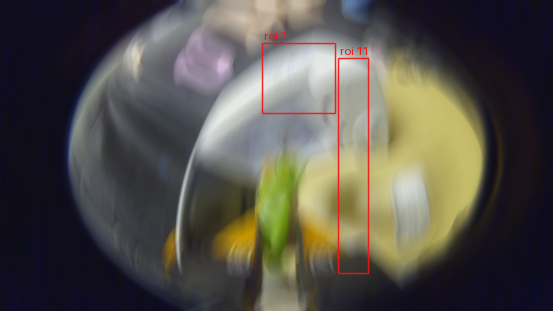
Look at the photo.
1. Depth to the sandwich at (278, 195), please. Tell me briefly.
About 11.7 centimetres from the camera.
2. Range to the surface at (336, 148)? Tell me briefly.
I'd estimate 28.8 centimetres.
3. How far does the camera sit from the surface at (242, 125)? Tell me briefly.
I'd estimate 22.6 centimetres.
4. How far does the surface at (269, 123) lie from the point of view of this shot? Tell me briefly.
It's about 49.9 centimetres away.
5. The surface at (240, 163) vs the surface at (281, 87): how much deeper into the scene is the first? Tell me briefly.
24.9 centimetres farther.
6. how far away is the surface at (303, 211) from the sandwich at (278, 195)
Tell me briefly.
That's roughly 24.9 centimetres.
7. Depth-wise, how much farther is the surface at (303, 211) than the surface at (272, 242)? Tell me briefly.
By about 22.8 centimetres.
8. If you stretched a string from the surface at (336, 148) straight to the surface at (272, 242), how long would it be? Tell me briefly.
Around 25.7 centimetres, point to point.
